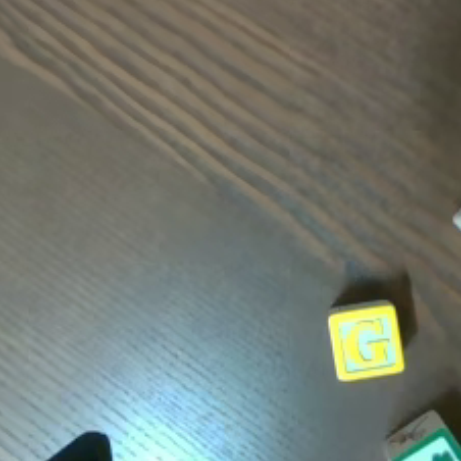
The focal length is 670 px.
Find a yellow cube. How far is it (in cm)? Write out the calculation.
Position in the image: (364, 325)
Edge pixels: (359, 304), (371, 376)
Span in pixels = √((371 − 359)² + (376 − 304)²) = 73 px
Actual span ≈ 3.2 cm
Depth = focal length × actual span ÷ span in pixels = 670 × 3.2 ÷ 73 = 29.4 cm
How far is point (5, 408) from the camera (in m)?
0.331
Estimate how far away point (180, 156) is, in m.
0.329
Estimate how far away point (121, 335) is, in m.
0.329
